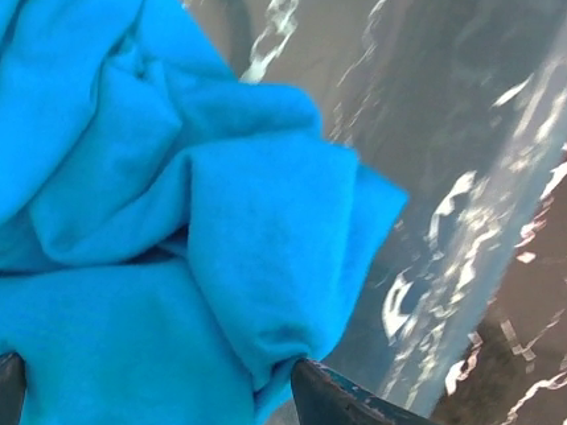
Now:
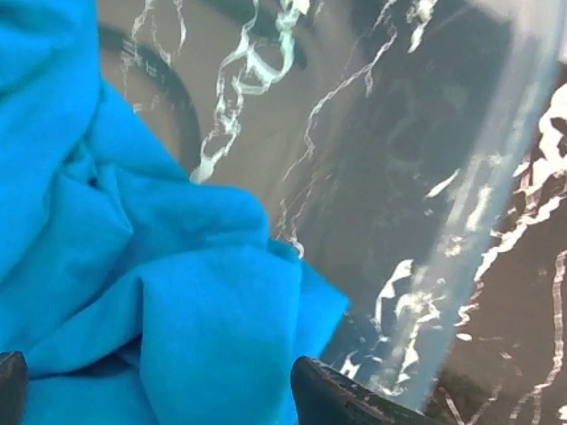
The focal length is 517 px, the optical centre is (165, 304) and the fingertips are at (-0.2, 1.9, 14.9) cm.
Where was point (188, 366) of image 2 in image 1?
[237, 246]
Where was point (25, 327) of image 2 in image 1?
[72, 225]
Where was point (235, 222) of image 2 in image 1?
[287, 121]
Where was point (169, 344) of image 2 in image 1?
[218, 225]
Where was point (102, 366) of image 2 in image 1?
[150, 255]
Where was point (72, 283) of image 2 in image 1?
[119, 179]
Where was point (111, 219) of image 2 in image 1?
[159, 112]
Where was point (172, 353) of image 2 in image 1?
[221, 234]
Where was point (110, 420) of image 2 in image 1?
[159, 313]
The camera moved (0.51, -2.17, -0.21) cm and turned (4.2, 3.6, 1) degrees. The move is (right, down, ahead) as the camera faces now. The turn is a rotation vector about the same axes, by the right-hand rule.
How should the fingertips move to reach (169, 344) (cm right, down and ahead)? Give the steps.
In image 1: (218, 225)
Lens distortion: small
Corrected for the turn = (218, 225) rotated by (-4.2, -3.6, -1) degrees = (184, 263)
Shift in y = 263 - 344 = -81 px
Pixels from centre = 263 - 304 = -41 px
Depth = (focal length * move down - pixels from centre * move ahead) / shift = (517 * (-2.17) - (-41) * (-0.21)) / (-81) = (-1121.89 - 8.61) / (-81) = -1130.5 / (-81) = 14.0 cm
Right of the camera = (x - centre x) * depth / focal length = (169 - 165) * 14.0 / 517 = 0.1 cm
Down from the camera = (y - centre y) * depth / focal length = (344 - 304) * 14.0 / 517 = 1.1 cm
From the fingertips = (right, down, depth) - fingertips = (0.1, 1.1, 14.0) - (-0.2, 1.9, 14.9) = (0.3, -0.8, -0.9) cm
Between the fingers? maybe
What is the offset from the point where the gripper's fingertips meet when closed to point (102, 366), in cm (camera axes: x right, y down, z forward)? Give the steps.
In image 1: (150, 255)
Lens distortion: small
Corrected for the turn = (150, 255) rotated by (-4.2, -3.6, -1) degrees = (117, 293)
Shift in y = 293 - 366 = -73 px
Pixels from centre = 293 - 304 = -11 px
Depth = (focal length * move down - pixels from centre * move ahead) / shift = (517 * (-2.17) - (-11) * (-0.21)) / (-73) = (-1121.89 - 2.31) / (-73) = -1124.2 / (-73) = 15.4 cm
Right of the camera = (x - centre x) * depth / focal length = (102 - 165) * 15.4 / 517 = -1.9 cm
Down from the camera = (y - centre y) * depth / focal length = (366 - 304) * 15.4 / 517 = 1.8 cm
From the fingertips = (right, down, depth) - fingertips = (-1.9, 1.8, 15.4) - (-0.2, 1.9, 14.9) = (-1.7, -0.1, 0.5) cm
Between the fingers? yes
